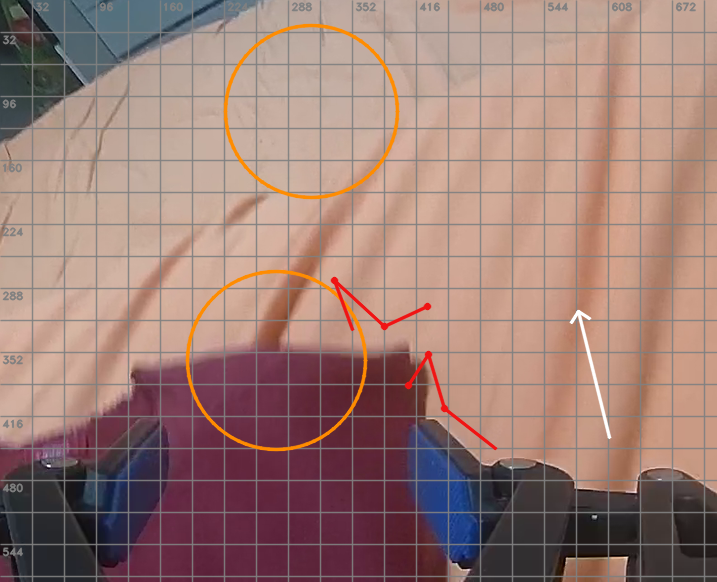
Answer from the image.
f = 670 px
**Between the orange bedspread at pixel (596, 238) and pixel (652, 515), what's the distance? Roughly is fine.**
22 cm

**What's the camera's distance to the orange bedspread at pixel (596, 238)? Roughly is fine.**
28 cm

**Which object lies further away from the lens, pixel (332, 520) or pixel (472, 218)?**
pixel (472, 218)

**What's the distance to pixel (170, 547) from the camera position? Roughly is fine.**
29 cm

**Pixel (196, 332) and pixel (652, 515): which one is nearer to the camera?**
pixel (652, 515)

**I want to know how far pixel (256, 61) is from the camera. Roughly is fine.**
96 cm

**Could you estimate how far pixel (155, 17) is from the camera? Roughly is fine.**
234 cm

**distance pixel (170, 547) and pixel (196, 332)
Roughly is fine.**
13 cm

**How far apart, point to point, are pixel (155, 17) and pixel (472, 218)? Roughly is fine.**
238 cm

